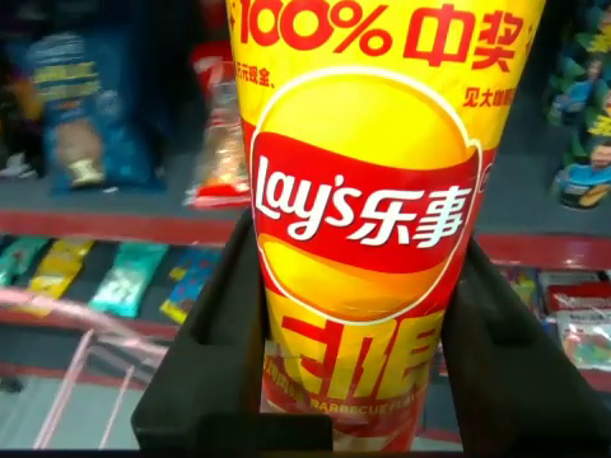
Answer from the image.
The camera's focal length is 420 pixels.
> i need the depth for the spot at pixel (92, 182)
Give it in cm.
About 65.2 cm from the camera.
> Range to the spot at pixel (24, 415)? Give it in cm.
About 129.2 cm from the camera.
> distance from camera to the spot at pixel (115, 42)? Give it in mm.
603 mm or so.
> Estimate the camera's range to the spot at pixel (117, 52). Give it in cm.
The depth is 60.5 cm.
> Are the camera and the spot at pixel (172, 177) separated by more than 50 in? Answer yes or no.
No.
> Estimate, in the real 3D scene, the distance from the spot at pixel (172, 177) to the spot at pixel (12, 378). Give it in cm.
Somewhere around 111.6 cm.
